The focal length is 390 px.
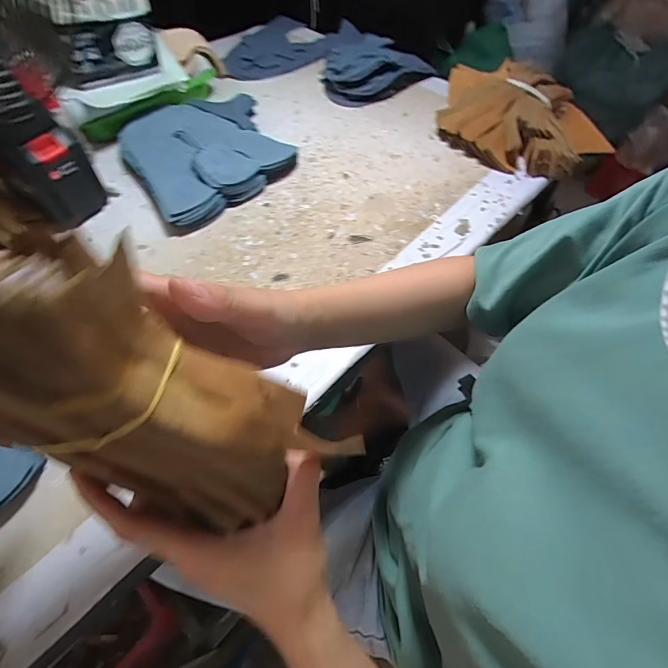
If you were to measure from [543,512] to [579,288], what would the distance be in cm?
13.1

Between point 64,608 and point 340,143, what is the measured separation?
623 millimetres

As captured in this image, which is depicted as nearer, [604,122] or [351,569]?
[351,569]

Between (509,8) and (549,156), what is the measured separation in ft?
5.446

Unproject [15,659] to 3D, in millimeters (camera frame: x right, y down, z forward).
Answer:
(-214, 218, 262)

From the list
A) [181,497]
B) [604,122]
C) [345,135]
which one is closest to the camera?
[181,497]

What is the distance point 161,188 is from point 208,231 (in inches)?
3.50

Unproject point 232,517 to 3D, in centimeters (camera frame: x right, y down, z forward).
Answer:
(-5.4, 9.7, 20.7)

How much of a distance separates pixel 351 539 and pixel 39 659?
29.3 centimetres

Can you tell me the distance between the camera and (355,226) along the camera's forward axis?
503 millimetres

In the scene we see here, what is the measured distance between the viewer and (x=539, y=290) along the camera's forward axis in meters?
0.305

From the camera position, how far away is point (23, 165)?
0.426 meters

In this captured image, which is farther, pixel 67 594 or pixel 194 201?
pixel 194 201

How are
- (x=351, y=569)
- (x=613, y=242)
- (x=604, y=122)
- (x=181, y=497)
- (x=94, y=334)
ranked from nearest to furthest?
1. (x=94, y=334)
2. (x=181, y=497)
3. (x=613, y=242)
4. (x=351, y=569)
5. (x=604, y=122)

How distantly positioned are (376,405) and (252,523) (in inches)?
15.50

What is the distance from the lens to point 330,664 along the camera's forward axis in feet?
0.695

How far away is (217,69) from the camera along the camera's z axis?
0.705 meters

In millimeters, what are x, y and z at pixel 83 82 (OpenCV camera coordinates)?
(-362, -364, 566)

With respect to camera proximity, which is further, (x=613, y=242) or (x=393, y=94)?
(x=393, y=94)

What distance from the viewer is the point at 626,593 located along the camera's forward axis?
0.134m

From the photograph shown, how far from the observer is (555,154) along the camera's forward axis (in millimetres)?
523

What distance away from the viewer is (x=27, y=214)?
473 millimetres

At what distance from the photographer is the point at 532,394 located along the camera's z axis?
215mm
